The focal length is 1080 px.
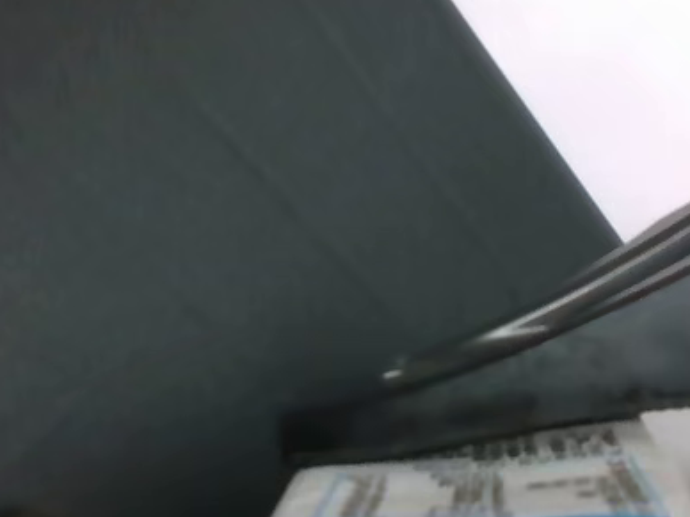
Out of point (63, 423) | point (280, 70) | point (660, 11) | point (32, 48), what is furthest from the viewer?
point (660, 11)

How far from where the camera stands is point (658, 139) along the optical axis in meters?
0.669

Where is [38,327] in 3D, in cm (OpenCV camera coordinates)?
(-11.7, 2.7, 42.0)

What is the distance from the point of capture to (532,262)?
63.7cm

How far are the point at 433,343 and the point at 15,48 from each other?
0.803ft

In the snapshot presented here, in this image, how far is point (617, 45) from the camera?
0.645m

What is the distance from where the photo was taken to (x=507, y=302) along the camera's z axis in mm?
608

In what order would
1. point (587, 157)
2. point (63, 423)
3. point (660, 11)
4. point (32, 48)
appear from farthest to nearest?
point (587, 157)
point (660, 11)
point (32, 48)
point (63, 423)

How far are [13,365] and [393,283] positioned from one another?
8.25 inches

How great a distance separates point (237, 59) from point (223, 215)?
0.086 metres

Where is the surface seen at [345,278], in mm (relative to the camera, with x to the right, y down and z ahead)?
(0, 10, 533)

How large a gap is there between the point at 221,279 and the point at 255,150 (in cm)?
7.3

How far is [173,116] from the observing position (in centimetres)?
49.5

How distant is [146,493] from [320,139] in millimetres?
208

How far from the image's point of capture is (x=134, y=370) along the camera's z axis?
1.442 feet

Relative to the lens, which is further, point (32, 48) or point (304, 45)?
point (304, 45)

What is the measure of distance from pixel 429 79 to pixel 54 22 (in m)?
0.226

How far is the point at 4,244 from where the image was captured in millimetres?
423

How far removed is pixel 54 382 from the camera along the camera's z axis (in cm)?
41.6

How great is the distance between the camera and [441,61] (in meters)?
0.637

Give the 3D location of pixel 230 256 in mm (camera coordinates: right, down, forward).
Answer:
(-52, -1, 490)

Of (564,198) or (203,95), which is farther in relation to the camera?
(564,198)

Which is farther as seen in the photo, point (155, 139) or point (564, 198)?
point (564, 198)
